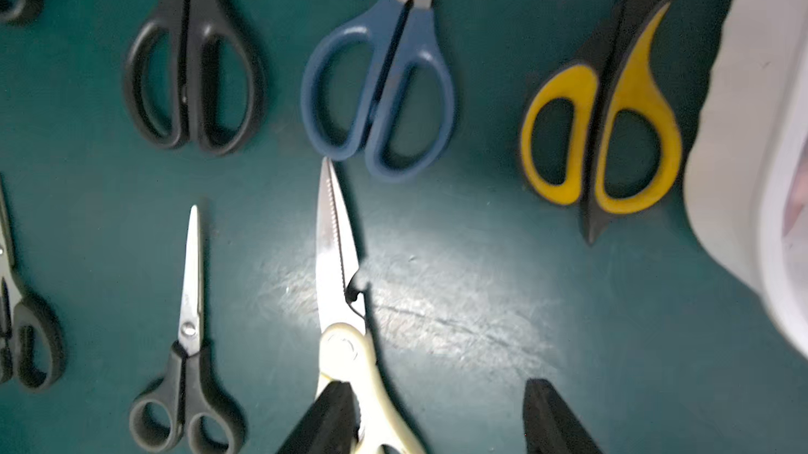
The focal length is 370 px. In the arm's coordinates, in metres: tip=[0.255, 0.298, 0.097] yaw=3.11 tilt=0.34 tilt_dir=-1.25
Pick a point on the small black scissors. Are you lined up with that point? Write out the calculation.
Small black scissors: pixel (15, 316)
Spot straight below the gripper: (455, 285)
Gap right in the picture ≈ -0.244 m
Gap up in the picture ≈ -0.028 m
Picture right, in the arm's axes = (cos(yaw), sin(yaw)) = (cos(3.11), sin(3.11)) = (-1.000, 0.032)
Picture up, in the arm's axes = (-sin(yaw), cos(yaw)) = (-0.032, -1.000)
Move = gap right × picture right + gap up × picture up = -0.244 × (-1.000, 0.032) + (-0.028) × (-0.032, -1.000) = (0.245, 0.020) m
Goal = tip + move = (0.255, 0.298) + (0.245, 0.020) = (0.500, 0.318) m
Distance to move = √(0.245² + 0.020²) = 0.246 m
Lined up (within 0.02 m)? 0.246 ≥ 0.02, so no
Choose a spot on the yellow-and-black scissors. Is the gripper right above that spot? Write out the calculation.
Yellow-and-black scissors: pixel (604, 81)
Spot straight below the gripper: (455, 285)
Gap right in the picture ≈ 0.060 m
Gap up in the picture ≈ 0.088 m
Picture right, in the arm's axes = (cos(yaw), sin(yaw)) = (cos(3.11), sin(3.11)) = (-1.000, 0.032)
Picture up, in the arm's axes = (-sin(yaw), cos(yaw)) = (-0.032, -1.000)
Move = gap right × picture right + gap up × picture up = 0.060 × (-1.000, 0.032) + 0.088 × (-0.032, -1.000) = (-0.063, -0.086) m
Goal = tip + move = (0.255, 0.298) + (-0.063, -0.086) = (0.192, 0.212) m
Distance to move = √((-0.063)² + (-0.086)²) = 0.107 m
Lined up (within 0.02 m)? 0.107 ≥ 0.02, so no
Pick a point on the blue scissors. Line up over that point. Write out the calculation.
Blue scissors: pixel (393, 27)
Spot straight below the gripper: (455, 285)
Gap right in the picture ≈ -0.028 m
Gap up in the picture ≈ 0.110 m
Picture right, in the arm's axes = (cos(yaw), sin(yaw)) = (cos(3.11), sin(3.11)) = (-1.000, 0.032)
Picture up, in the arm's axes = (-sin(yaw), cos(yaw)) = (-0.032, -1.000)
Move = gap right × picture right + gap up × picture up = -0.028 × (-1.000, 0.032) + 0.110 × (-0.032, -1.000) = (0.024, -0.111) m
Goal = tip + move = (0.255, 0.298) + (0.024, -0.111) = (0.279, 0.187) m
Distance to move = √(0.024² + (-0.111)²) = 0.114 m
Already lined up (within 0.02 m)? 0.114 ≥ 0.02, so no
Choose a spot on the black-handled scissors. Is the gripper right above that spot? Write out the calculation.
Black-handled scissors: pixel (189, 16)
Spot straight below the gripper: (455, 285)
Gap right in the picture ≈ -0.125 m
Gap up in the picture ≈ 0.117 m
Picture right, in the arm's axes = (cos(yaw), sin(yaw)) = (cos(3.11), sin(3.11)) = (-1.000, 0.032)
Picture up, in the arm's axes = (-sin(yaw), cos(yaw)) = (-0.032, -1.000)
Move = gap right × picture right + gap up × picture up = -0.125 × (-1.000, 0.032) + 0.117 × (-0.032, -1.000) = (0.121, -0.121) m
Goal = tip + move = (0.255, 0.298) + (0.121, -0.121) = (0.376, 0.177) m
Distance to move = √(0.121² + (-0.121)²) = 0.171 m
Lined up (within 0.02 m)? 0.171 ≥ 0.02, so no
